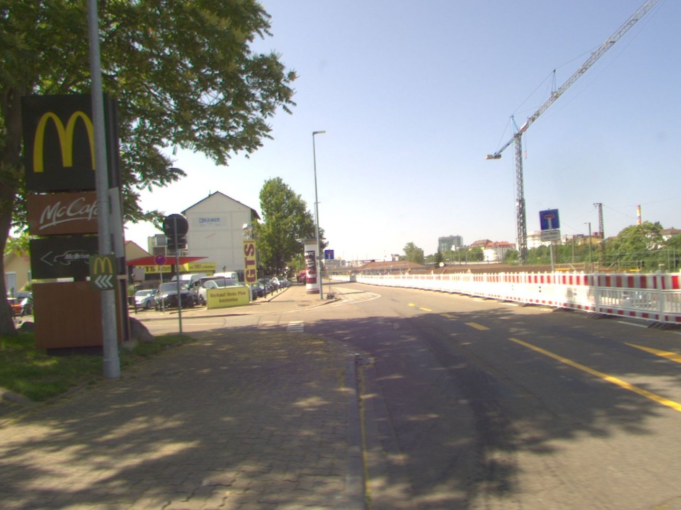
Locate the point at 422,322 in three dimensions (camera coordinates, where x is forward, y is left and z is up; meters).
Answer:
(13.54, -2.41, -1.90)

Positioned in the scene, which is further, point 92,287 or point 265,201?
point 265,201

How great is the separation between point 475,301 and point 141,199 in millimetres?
13639

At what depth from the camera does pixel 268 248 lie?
74100 mm

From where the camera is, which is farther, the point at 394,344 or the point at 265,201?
the point at 265,201

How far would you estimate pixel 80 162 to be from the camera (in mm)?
8336

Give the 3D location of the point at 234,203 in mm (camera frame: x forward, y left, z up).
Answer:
(76627, 16894, 7951)

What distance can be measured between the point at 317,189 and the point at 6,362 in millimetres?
22899

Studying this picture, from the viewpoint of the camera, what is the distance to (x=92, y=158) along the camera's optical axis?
8.32m

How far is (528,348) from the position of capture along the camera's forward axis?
26.6 feet

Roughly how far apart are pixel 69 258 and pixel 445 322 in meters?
9.12

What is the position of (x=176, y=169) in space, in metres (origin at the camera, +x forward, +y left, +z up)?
(10.82, 3.69, 1.84)

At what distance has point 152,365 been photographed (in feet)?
26.3

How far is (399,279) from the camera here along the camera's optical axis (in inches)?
1641

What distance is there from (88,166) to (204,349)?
394cm

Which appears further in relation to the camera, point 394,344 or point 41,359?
point 394,344

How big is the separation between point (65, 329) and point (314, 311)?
14188 millimetres

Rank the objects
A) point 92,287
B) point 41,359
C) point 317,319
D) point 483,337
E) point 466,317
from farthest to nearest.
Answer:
1. point 317,319
2. point 466,317
3. point 483,337
4. point 41,359
5. point 92,287

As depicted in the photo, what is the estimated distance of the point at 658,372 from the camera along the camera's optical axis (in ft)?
19.0

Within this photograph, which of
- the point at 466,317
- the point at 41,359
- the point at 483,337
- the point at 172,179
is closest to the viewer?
the point at 41,359

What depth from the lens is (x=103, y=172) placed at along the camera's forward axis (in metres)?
7.05

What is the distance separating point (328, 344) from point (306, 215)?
68.6 m

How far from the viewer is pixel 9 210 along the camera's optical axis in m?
9.28
